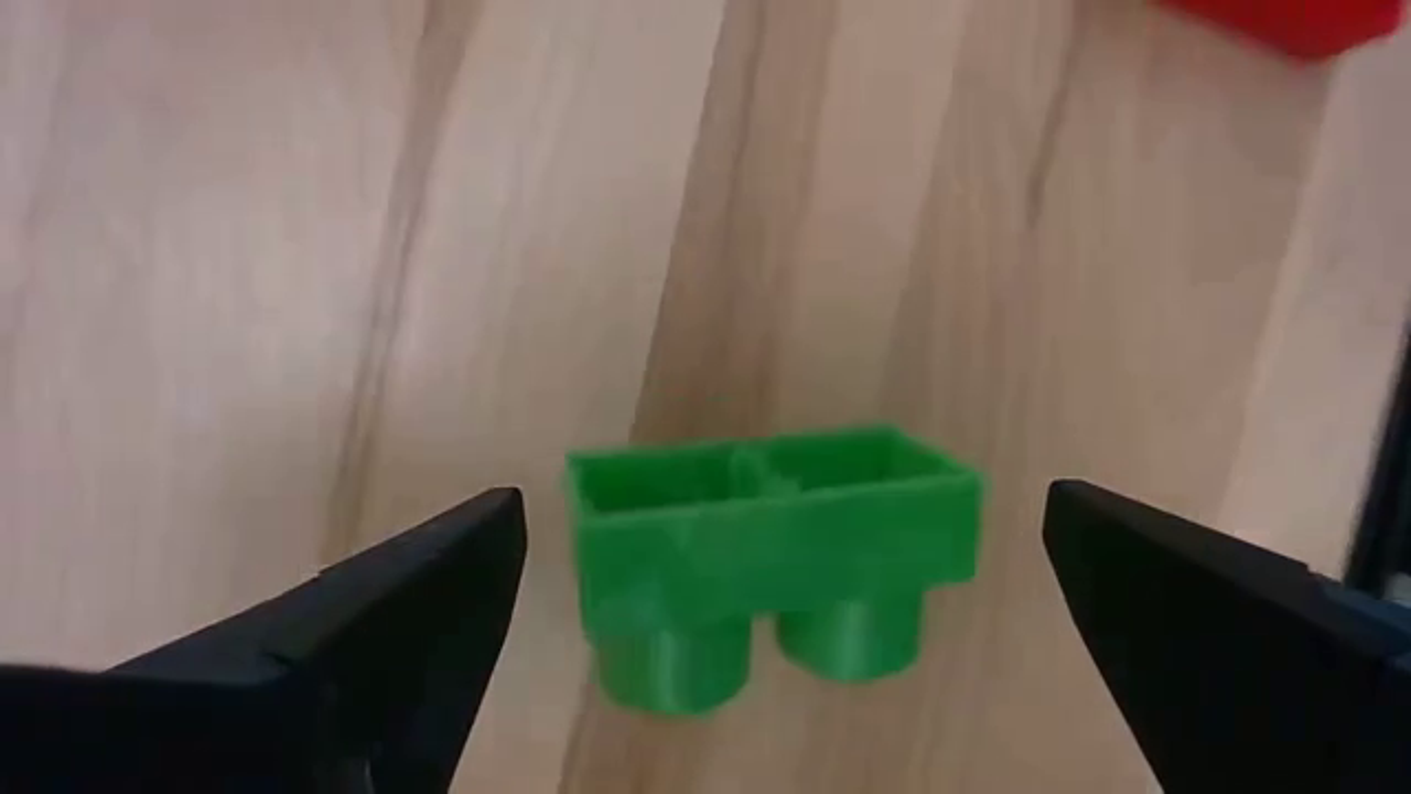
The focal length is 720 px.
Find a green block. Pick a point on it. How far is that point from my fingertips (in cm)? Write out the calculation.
Where the fingertips would meet: pixel (777, 529), depth ≈ 11.0 cm
Green block: pixel (805, 528), depth ≈ 10.5 cm
Forward = object depth - fingertip depth = 10.5 - 11.0 = -0.5 cm
Right of the fingertips ≈ 0.4 cm
Down from the fingertips ≈ -0.1 cm
Distance = √(forward² + right² + down²) = √((-0.5)² + 0.4² + (-0.1)²) = 0.6 cm
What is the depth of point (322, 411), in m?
0.12
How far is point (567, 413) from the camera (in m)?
0.12
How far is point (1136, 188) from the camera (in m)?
0.15
